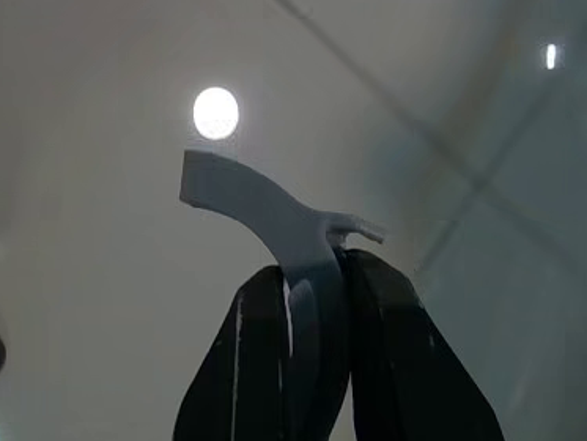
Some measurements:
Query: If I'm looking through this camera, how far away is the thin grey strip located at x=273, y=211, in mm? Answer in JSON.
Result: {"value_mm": 104}
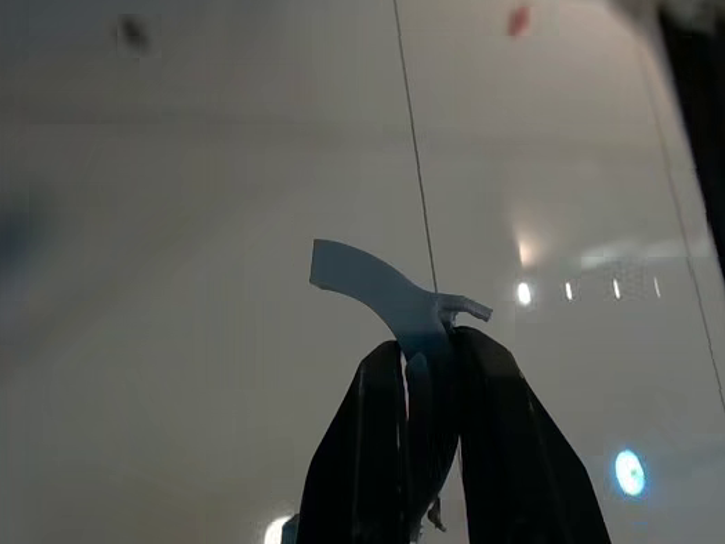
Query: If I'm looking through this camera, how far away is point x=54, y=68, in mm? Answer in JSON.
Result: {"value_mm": 854}
